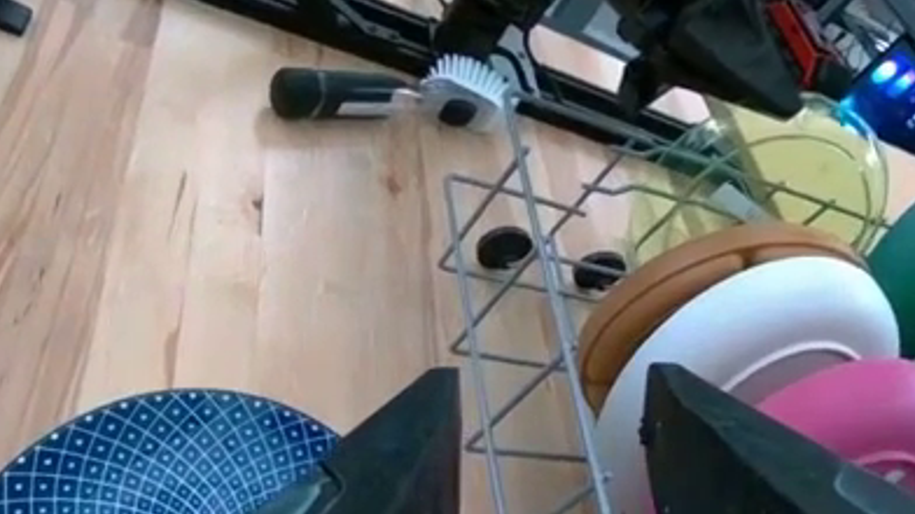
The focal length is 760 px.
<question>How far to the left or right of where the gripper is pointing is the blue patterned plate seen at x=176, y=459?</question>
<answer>164mm to the left, roughly.</answer>
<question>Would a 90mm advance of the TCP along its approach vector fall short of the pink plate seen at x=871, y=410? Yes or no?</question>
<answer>Yes</answer>
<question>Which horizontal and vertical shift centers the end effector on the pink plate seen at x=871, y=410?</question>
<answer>Move the gripper 169mm to the right and 124mm down.</answer>
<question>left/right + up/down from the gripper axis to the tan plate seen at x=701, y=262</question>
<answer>To center the tan plate seen at x=701, y=262 on the tool axis, the gripper moves 102mm to the right and 75mm down.</answer>
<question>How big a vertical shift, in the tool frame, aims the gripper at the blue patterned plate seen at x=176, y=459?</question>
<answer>It's 157mm down.</answer>
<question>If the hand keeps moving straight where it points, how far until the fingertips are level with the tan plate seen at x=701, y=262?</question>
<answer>Roughly 281mm ahead of the tips.</answer>
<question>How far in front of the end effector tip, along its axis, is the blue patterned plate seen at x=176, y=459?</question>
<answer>Roughly 220mm.</answer>
